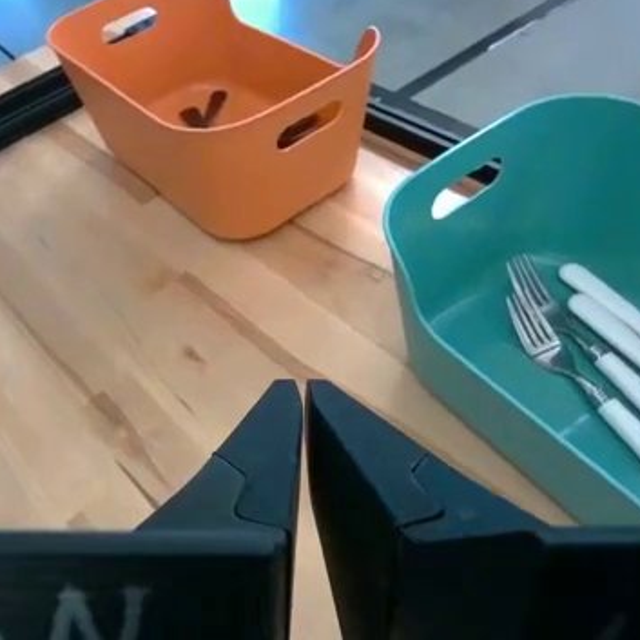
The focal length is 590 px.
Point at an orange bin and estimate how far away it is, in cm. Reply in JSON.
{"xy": [213, 80], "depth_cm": 63.4}
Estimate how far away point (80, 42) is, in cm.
55.1
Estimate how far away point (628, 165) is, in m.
0.354
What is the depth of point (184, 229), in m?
0.502
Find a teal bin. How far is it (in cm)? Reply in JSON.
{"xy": [631, 194], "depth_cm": 36.2}
